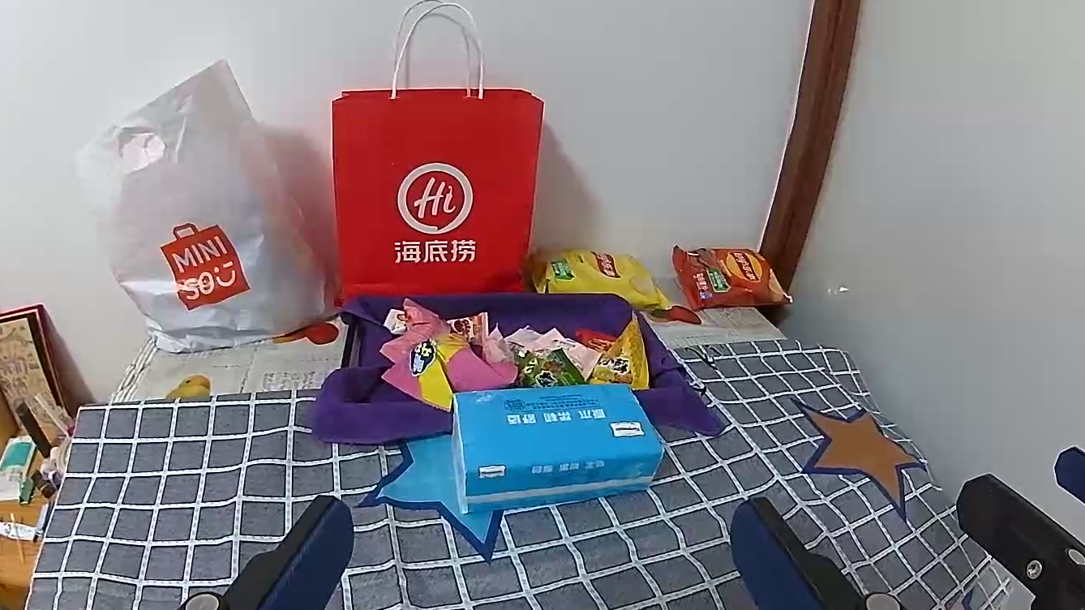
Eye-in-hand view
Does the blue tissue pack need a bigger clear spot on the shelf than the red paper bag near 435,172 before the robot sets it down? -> no
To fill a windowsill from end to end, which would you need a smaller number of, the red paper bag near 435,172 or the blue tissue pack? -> the red paper bag
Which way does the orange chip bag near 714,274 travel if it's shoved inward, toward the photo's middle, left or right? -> left
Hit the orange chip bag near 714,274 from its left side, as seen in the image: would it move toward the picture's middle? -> no
